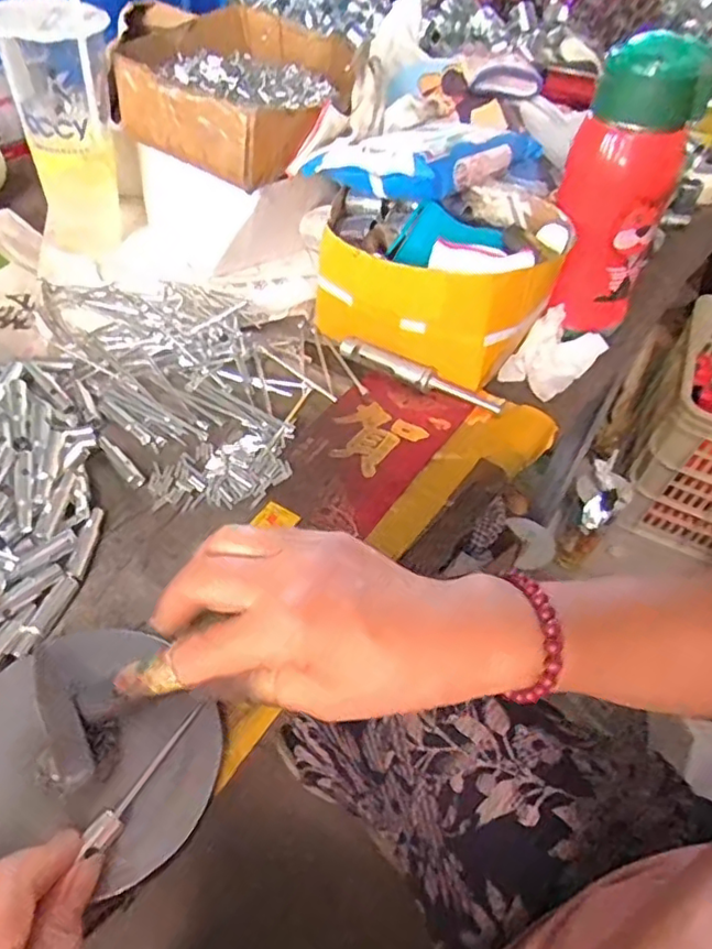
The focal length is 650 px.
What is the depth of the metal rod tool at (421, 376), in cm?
49.9
